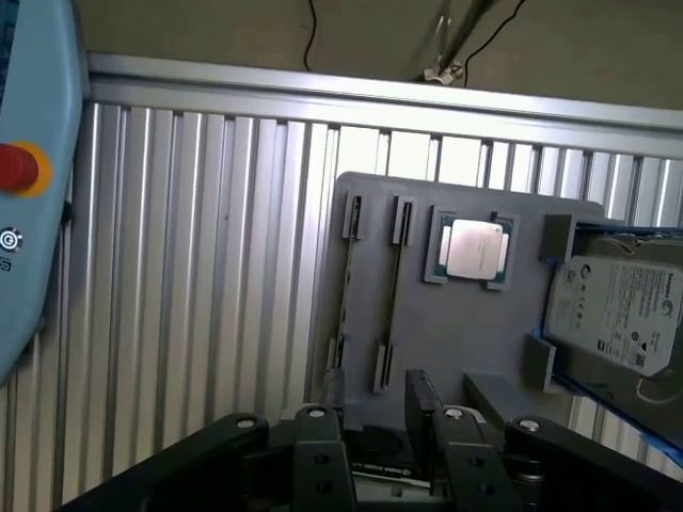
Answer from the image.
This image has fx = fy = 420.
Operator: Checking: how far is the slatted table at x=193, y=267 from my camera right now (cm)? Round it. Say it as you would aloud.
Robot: thirty-three centimetres
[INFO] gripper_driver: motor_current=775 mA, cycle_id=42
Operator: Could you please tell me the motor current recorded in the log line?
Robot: It was 775 mA.
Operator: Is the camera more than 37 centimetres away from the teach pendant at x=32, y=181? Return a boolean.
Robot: false
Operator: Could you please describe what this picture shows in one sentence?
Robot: A robot's black gripper is positioned over a grey tray of computer parts on a ridged metal table, with a blue control device at the left edge.
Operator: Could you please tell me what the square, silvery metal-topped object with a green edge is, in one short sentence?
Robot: It is a computer processor chip.
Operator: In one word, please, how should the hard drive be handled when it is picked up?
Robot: Gently
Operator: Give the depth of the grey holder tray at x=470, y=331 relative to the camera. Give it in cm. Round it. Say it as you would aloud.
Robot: thirty-three centimetres
